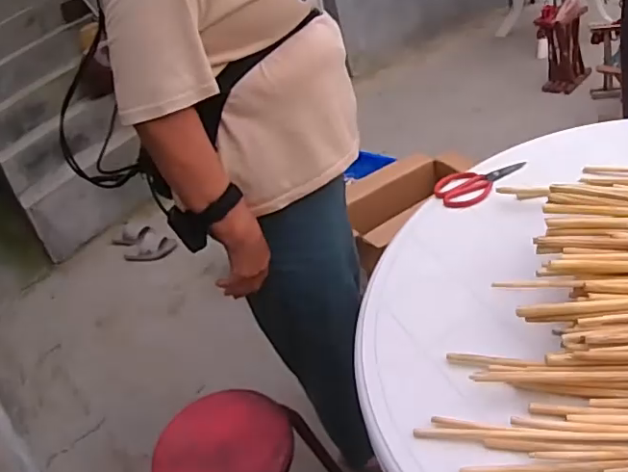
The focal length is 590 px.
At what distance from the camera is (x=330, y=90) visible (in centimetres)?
87.5

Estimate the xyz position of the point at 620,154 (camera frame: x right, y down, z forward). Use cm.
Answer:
(48.8, -13.6, 85.7)

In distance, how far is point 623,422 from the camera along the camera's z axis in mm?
483

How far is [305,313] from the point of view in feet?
3.397

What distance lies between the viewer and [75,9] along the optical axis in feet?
9.212

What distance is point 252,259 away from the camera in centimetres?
88.5

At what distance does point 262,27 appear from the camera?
79.2 cm

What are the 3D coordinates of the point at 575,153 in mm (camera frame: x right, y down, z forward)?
(423, -139, 897)

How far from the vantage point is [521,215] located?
0.814 metres

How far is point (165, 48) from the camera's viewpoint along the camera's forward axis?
704mm

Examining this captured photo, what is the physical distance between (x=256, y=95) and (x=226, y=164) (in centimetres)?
10.6

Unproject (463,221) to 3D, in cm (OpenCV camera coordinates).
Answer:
(21.8, -2.1, 84.3)

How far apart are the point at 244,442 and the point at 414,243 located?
436 millimetres

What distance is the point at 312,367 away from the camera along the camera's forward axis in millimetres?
1104
